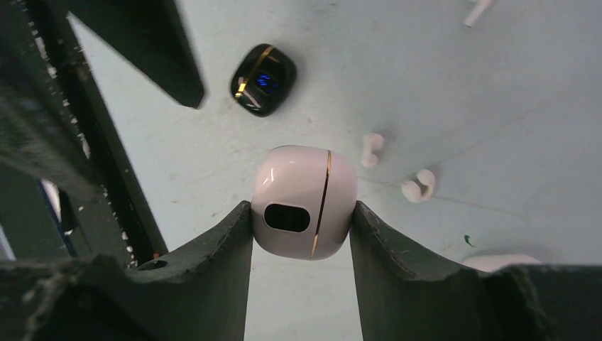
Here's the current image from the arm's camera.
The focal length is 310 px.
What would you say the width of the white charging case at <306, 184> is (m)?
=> 0.041 meters
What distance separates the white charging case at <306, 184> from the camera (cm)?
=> 12.0 centimeters
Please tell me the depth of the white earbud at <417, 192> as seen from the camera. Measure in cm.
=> 23.7 centimeters
